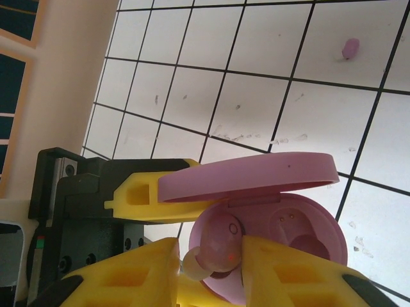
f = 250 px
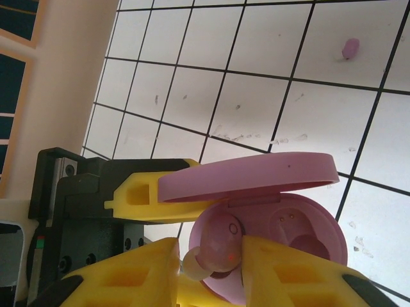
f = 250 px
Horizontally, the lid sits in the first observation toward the right.
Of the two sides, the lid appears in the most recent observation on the right.
